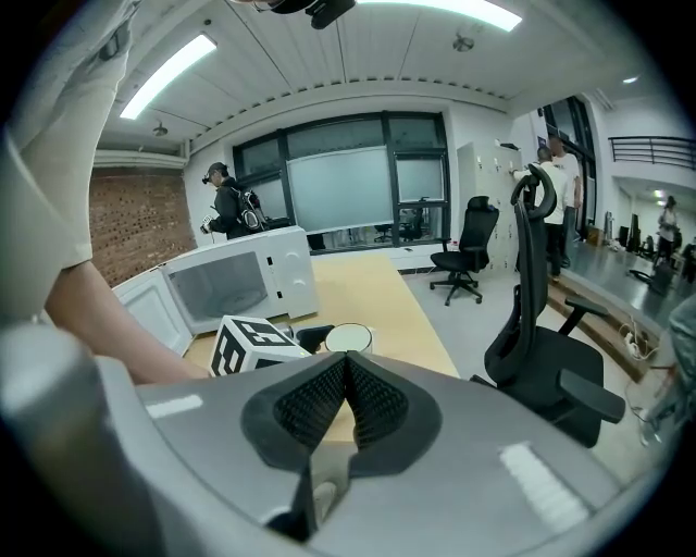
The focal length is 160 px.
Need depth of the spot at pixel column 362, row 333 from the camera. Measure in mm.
Roughly 260 mm from the viewpoint.
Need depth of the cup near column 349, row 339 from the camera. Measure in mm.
Roughly 250 mm from the viewpoint.
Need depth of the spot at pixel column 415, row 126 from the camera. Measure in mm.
Roughly 2005 mm from the viewpoint.
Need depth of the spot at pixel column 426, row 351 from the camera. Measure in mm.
Roughly 303 mm from the viewpoint.
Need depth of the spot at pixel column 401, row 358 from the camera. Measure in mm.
Roughly 302 mm from the viewpoint.
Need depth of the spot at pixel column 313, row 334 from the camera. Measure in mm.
Roughly 259 mm from the viewpoint.
